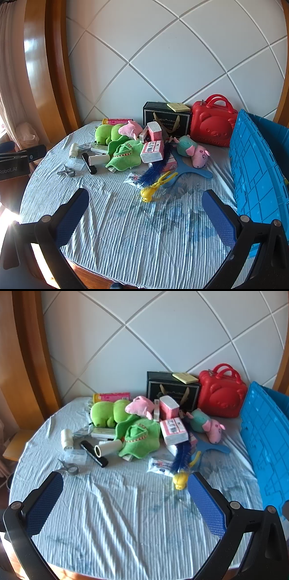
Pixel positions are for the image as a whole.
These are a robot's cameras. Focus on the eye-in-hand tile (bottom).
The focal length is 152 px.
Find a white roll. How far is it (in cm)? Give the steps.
Pixel: (108, 447)
Opposite edges: (94, 452), (122, 443)
Span in the image = √((122 − 94)² + (452 − 443)²) = 29 px
Real span ≈ 11.2 cm
Distance = focal length × real span ÷ span in the image = 152 × 11.2 ÷ 29 = 58.7 cm
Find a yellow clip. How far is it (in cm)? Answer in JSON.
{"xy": [180, 481], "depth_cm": 46.3}
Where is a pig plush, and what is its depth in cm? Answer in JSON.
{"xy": [208, 425], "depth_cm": 62.9}
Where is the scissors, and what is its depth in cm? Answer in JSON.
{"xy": [69, 468], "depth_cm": 55.2}
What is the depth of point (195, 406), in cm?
77.8
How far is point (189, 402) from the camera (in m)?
0.760
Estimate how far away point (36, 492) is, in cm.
7.8
